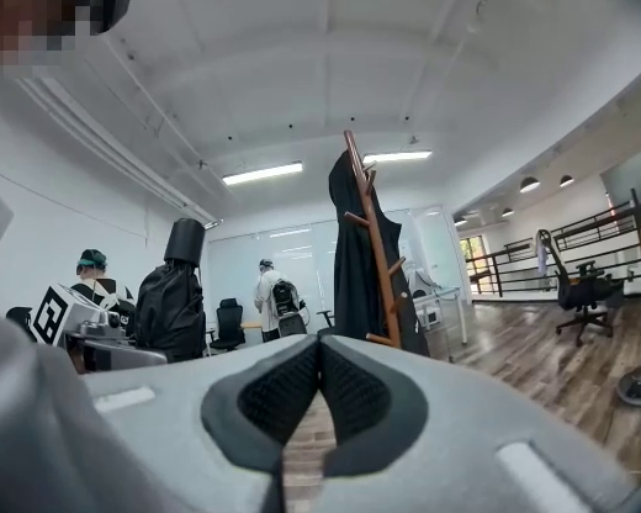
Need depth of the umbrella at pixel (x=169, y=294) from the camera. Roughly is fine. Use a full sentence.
In this image, the depth of the umbrella at pixel (x=169, y=294) is roughly 0.15 meters.

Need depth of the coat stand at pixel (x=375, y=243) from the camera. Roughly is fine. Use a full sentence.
In this image, the depth of the coat stand at pixel (x=375, y=243) is roughly 0.60 meters.

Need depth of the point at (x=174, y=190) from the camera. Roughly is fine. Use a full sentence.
In this image, the depth of the point at (x=174, y=190) is roughly 2.27 meters.

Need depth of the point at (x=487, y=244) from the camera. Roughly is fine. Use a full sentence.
In this image, the depth of the point at (x=487, y=244) is roughly 3.74 meters.

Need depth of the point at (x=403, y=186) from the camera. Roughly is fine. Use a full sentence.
In this image, the depth of the point at (x=403, y=186) is roughly 3.95 meters.

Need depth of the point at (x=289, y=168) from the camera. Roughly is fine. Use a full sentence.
In this image, the depth of the point at (x=289, y=168) is roughly 2.60 meters.

